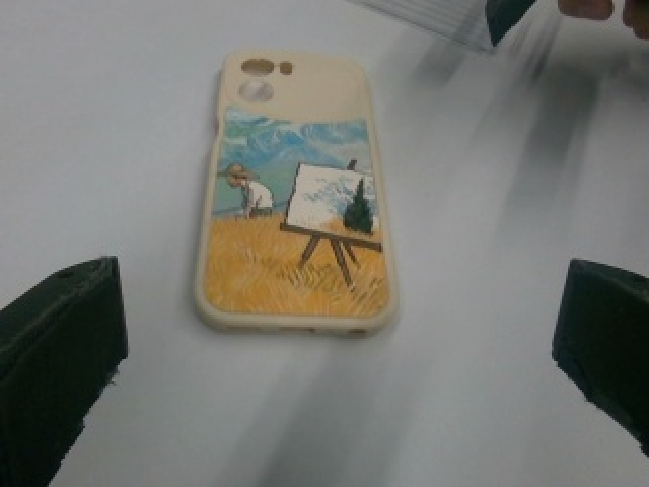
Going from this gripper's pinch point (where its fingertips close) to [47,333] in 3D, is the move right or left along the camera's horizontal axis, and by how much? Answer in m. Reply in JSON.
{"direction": "left", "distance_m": 0.045}

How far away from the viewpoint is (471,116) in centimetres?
26.5

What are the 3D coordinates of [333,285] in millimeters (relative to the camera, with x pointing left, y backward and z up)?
(-3, -174, -16)

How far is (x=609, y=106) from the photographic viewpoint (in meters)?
0.292

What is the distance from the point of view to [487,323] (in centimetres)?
19.1

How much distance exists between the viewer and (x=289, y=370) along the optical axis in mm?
166

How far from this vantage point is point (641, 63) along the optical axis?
1.073 feet

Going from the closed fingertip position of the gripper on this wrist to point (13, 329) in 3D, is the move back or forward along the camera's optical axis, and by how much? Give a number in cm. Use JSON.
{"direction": "back", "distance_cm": 5.3}

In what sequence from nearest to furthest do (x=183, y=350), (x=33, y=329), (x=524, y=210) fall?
(x=33, y=329)
(x=183, y=350)
(x=524, y=210)

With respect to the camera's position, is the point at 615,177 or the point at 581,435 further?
the point at 615,177

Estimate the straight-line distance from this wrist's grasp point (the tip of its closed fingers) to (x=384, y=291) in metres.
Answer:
0.067

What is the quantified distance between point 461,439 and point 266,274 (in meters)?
0.094

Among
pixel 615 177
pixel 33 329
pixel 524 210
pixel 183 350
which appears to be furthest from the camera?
pixel 615 177

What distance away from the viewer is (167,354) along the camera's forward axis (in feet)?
0.530

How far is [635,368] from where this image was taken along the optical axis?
6.8 centimetres

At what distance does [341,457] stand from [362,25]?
0.269 meters

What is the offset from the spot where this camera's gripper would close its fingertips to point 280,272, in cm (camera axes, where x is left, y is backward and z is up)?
(2.1, -5.9, -0.4)

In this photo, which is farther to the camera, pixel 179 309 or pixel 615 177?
pixel 615 177

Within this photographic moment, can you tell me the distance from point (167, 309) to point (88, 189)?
7.2cm

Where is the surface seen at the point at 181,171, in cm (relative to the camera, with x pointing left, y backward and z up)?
(6.9, -20.9, 3.5)

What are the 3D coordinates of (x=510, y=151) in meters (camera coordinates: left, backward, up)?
(-0.104, -0.254, 0.052)

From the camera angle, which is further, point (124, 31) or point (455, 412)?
point (124, 31)

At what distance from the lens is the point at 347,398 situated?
0.164 metres

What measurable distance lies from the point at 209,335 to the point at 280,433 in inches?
1.76

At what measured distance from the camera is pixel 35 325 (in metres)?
0.062

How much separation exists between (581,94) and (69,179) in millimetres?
309

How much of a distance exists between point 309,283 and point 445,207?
89mm
